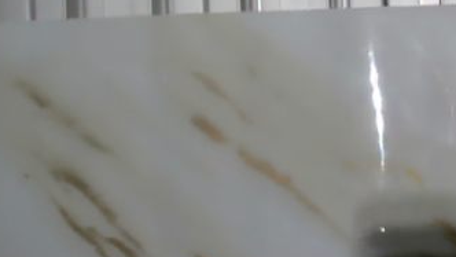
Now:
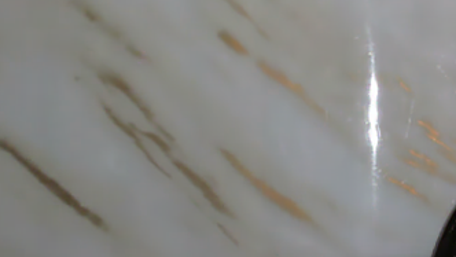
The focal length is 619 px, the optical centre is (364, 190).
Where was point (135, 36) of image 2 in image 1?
[92, 123]
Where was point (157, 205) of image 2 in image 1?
out of view
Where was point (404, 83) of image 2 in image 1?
[415, 174]
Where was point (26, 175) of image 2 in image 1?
out of view
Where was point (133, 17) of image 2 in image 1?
[90, 100]
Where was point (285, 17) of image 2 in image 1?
[270, 96]
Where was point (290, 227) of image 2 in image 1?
out of view
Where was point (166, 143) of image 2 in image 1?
[133, 250]
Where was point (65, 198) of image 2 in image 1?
out of view
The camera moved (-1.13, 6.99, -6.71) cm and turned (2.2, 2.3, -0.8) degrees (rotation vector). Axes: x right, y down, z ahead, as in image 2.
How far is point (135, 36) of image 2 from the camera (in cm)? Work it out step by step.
Same point in image 1: (92, 123)
Lens distortion: small
With the camera's turn undone = (92, 123) rotated by (-2.2, -2.3, 0.8) degrees = (64, 142)
Shift in y = 142 - 36 = 106 px
Pixels from centre = 142 - 190 = -48 px
Depth = (focal length × move down - pixels from centre × move ahead) / shift = (619 × 6.99 - (-48) × (-6.71)) / 106 = (4326.81 - 322.08) / 106 = 4004.73 / 106 = 37.8 cm
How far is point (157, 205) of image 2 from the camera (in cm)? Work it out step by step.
Same point in image 1: out of view, so can't triangulate
Depth ≈ 38.1 cm
